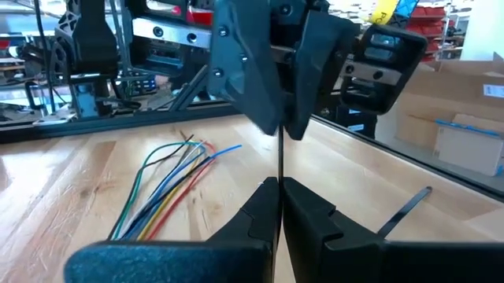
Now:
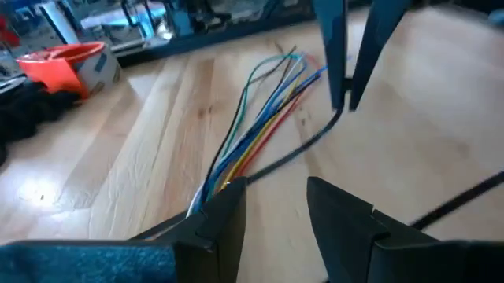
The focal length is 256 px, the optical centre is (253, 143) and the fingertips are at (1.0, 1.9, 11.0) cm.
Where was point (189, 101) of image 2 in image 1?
[74, 180]
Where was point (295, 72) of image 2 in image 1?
[193, 156]
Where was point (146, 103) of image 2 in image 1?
[17, 181]
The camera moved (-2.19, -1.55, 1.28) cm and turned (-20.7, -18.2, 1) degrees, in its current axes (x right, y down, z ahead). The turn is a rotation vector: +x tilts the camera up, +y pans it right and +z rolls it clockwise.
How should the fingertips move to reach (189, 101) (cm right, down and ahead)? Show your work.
Match in image 1: (74, 180)
Lens distortion: small, but the shift is too small to rely on once the turn is undone
Depth ≈ 30.0 cm
Right of the camera = (x - centre x) · depth / focal length = (189 - 253) · 30.0 / 256 = -7.5 cm
Down from the camera = (y - centre y) · depth / focal length = (101 - 143) · 30.0 / 256 = -4.9 cm
Offset = (right, down, depth) - fingertips = (-7.5, -4.9, 30.0) - (1.0, 1.9, 11.0) = (-8.5, -6.8, 19.0) cm
If I closed now, would that point be between the fingertips? no
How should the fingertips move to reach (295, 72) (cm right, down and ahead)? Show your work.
Match in image 1: (193, 156)
Lens distortion: small
Without the rotation = (193, 156) rotated by (20.7, 18.2, -1) degrees = (275, 61)
Shift in x = 275 - 295 = -20 px
Pixels from centre = 275 - 253 = 22 px
Depth = (focal length · move right - pixels from centre · move ahead) / shift = (256 · (-2.19) - 22 · 1.28) / (-20) = (-560.64 - 28.16) / (-20) = -588.8 / (-20) = 29.4 cm
Right of the camera = (x - centre x) · depth / focal length = (295 - 253) · 29.4 / 256 = 4.8 cm
Down from the camera = (y - centre y) · depth / focal length = (72 - 143) · 29.4 / 256 = -8.2 cm
Offset = (right, down, depth) - fingertips = (4.8, -8.2, 29.4) - (1.0, 1.9, 11.0) = (3.8, -10.1, 18.4) cm
If I closed now, would that point be between the fingertips? no
